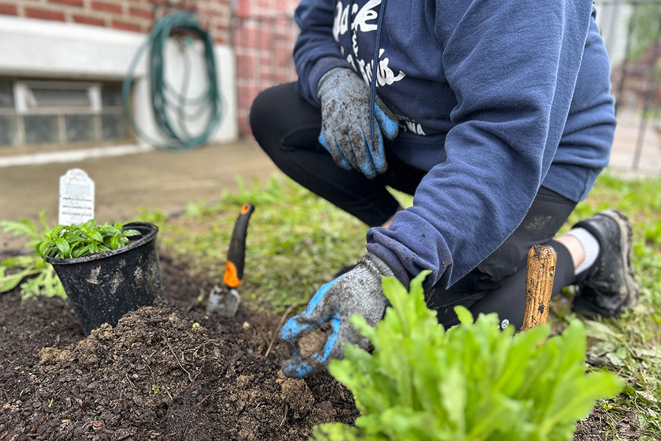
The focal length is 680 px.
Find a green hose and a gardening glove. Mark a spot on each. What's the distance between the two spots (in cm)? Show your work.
Green hose: pixel (172, 95), depth ≈ 269.2 cm
Gardening glove: pixel (337, 316), depth ≈ 77.8 cm
Difference across the image ≈ 88.1 cm
Depth difference = 269.2 − 77.8 = 191.4 cm
Straight-line distance = √(difference across the image² + depth difference²) = √(88.1² + 191.4²) = 210.7 cm
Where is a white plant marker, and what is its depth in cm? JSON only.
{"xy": [75, 197], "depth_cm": 104.1}
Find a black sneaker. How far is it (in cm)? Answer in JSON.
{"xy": [607, 268], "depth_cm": 117.1}
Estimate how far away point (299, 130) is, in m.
1.197
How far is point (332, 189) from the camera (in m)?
1.236
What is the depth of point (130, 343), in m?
0.923
